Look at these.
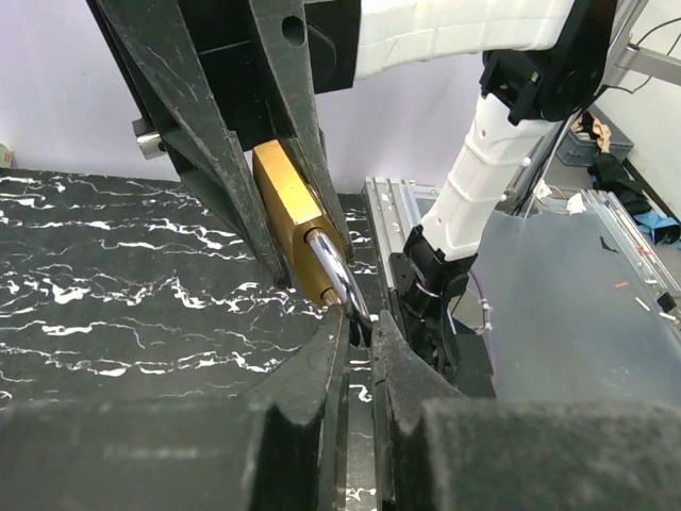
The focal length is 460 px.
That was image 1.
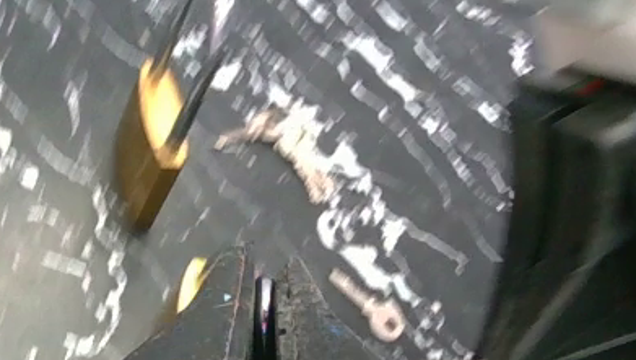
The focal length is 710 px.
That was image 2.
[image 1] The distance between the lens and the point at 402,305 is 66 cm.
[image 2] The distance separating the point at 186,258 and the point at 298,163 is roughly 10 cm.
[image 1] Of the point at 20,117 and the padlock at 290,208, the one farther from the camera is the point at 20,117.
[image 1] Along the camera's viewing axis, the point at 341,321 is 12 cm out.
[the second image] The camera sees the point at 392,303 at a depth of 35 cm.
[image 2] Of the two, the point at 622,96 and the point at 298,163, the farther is the point at 298,163.
